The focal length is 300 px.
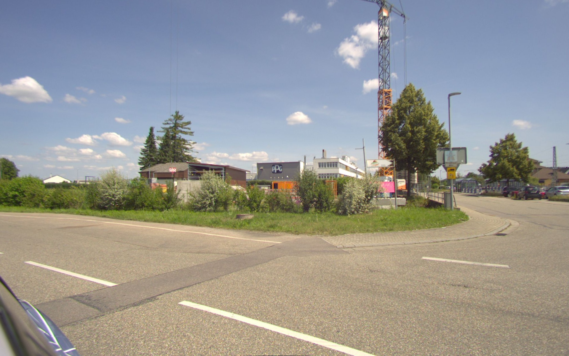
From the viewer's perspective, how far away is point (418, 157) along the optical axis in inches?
1094

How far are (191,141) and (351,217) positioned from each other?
209 feet

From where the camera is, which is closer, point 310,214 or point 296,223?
point 296,223

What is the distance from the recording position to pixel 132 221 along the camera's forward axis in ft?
49.0

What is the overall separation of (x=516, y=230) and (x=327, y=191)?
26.6ft

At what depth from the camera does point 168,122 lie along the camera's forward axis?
70.4 metres

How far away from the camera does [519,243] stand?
25.7 ft

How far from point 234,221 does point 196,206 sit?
7183 mm

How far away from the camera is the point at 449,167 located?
1601cm

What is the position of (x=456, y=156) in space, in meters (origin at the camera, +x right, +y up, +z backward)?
(9.50, 1.09, -15.88)

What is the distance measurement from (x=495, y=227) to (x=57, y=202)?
25988 mm

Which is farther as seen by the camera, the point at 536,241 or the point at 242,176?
the point at 242,176

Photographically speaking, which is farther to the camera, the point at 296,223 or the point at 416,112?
the point at 416,112

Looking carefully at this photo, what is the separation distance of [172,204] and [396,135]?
68.7ft

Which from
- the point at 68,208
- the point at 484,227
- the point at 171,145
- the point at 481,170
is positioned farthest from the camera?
the point at 171,145

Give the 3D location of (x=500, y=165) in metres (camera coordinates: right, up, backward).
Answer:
(33.46, 1.68, -44.90)

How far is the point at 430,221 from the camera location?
11.5 meters

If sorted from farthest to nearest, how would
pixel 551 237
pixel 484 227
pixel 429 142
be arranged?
pixel 429 142 > pixel 484 227 > pixel 551 237

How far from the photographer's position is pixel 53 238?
9.20m

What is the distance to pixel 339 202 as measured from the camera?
15.8 meters

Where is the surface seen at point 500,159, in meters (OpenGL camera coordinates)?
(34.41, 2.60, -46.18)

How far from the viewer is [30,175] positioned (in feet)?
80.4

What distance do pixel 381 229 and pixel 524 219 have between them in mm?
8313
